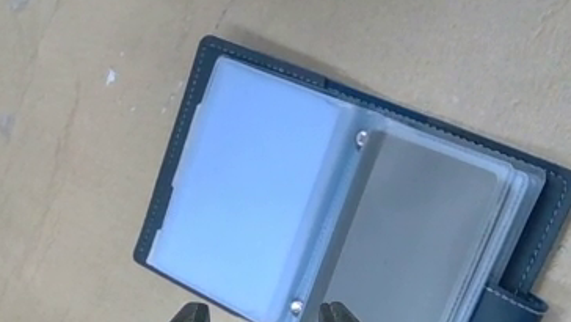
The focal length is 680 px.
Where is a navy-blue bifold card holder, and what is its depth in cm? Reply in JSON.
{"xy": [333, 198], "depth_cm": 25.7}
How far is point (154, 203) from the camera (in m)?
0.295
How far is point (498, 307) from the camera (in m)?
0.222
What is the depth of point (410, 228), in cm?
23.9
